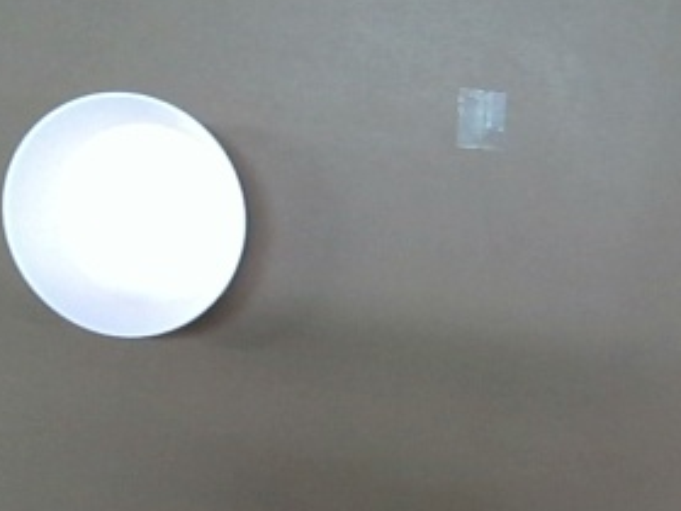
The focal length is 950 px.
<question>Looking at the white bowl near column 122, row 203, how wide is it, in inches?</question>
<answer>Probably around 4.7 inches.</answer>
